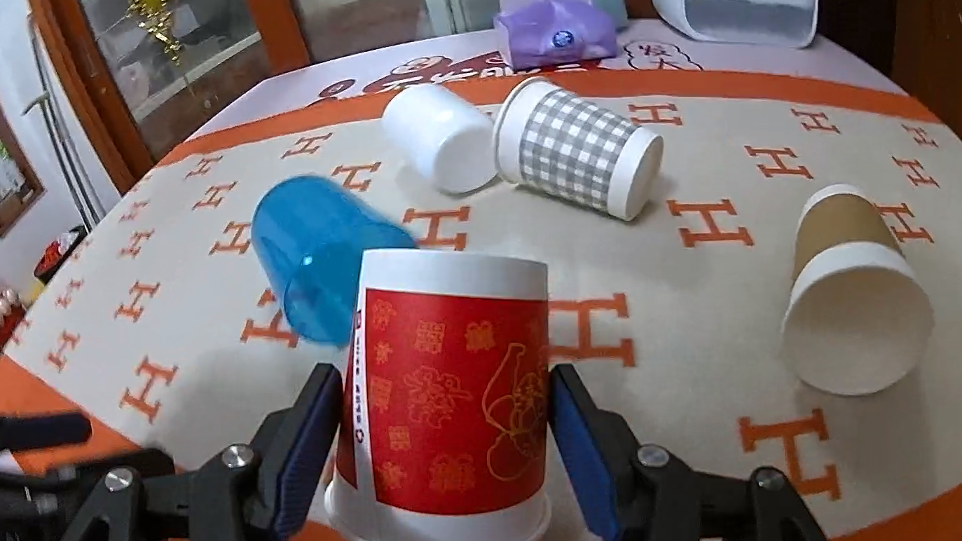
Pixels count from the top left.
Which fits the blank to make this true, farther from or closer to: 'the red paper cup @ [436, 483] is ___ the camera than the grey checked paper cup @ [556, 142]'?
closer to

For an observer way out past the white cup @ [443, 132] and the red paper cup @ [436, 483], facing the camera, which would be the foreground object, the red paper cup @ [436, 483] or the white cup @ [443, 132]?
the white cup

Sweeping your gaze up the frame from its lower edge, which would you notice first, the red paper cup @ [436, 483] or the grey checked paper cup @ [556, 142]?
the red paper cup

